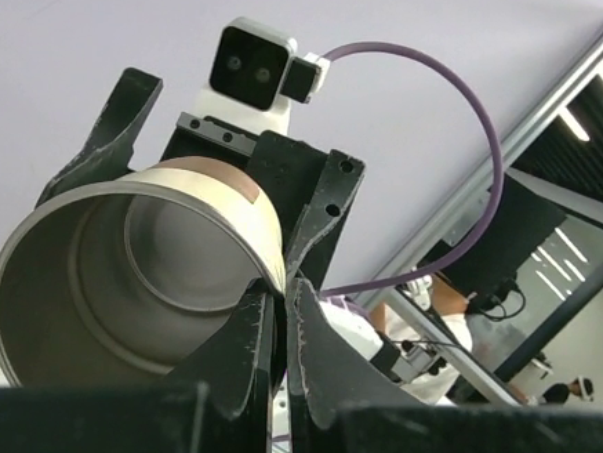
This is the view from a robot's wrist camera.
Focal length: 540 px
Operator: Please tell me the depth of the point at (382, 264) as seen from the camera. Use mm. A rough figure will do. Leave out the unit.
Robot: 882
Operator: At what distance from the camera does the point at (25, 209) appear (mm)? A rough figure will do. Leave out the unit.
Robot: 700
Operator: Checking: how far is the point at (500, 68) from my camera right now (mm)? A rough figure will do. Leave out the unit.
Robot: 823
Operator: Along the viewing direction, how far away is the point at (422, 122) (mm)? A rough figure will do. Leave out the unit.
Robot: 819
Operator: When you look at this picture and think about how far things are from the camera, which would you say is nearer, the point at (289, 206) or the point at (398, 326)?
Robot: point at (289, 206)
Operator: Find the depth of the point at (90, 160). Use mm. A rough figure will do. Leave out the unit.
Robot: 227
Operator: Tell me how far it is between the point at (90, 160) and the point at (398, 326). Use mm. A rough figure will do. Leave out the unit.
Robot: 918
